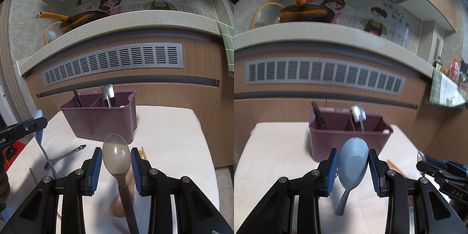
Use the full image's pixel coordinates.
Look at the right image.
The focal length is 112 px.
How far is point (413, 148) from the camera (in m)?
0.38
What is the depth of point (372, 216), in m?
0.16
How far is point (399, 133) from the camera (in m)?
0.45
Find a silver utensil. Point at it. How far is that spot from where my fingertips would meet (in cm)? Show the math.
Where the fingertips would meet: pixel (352, 150), depth ≈ 13.1 cm
Silver utensil: pixel (359, 113), depth ≈ 28.0 cm
Forward = object depth - fingertip depth = 28.0 - 13.1 = 14.9 cm
Right of the fingertips ≈ 1.6 cm
Down from the fingertips ≈ -5.7 cm
Total distance = √(forward² + right² + down²) = √(14.9² + 1.6² + (-5.7)²) = 16.0 cm
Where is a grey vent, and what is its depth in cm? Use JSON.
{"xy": [323, 76], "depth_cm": 30.6}
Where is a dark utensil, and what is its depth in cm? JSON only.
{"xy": [320, 116], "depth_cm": 24.6}
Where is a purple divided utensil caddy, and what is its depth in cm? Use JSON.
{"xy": [330, 140], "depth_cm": 21.3}
